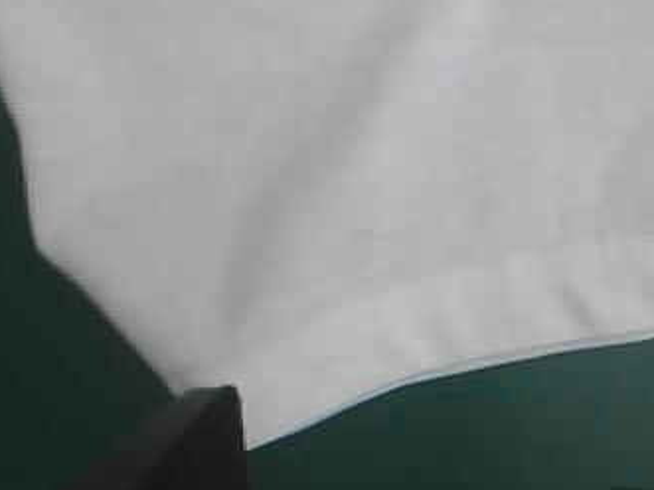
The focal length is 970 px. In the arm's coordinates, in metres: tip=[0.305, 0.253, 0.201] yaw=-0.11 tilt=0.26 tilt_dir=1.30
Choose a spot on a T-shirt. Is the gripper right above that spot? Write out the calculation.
T-shirt: pixel (404, 76)
Where the gripper would land: (451, 278)
Gap right in the picture ≈ -0.011 m
Gap up in the picture ≈ 0.049 m
Picture right, in the arm's axes = (cos(yaw), sin(yaw)) = (cos(-0.11), sin(-0.11)) = (0.994, -0.110)
Picture up, in the arm's axes = (-sin(yaw), cos(yaw)) = (0.110, 0.994)
Move = gap right × picture right + gap up × picture up = -0.011 × (0.994, -0.110) + 0.049 × (0.110, 0.994) = (-0.006, 0.050) m
Target = tip + move = (0.305, 0.253) + (-0.006, 0.050) = (0.299, 0.303) m
Length of the move = √((-0.006)² + 0.050²) = 0.050 m
Lined up (within 0.02 m)? 0.050 ≥ 0.02, so no
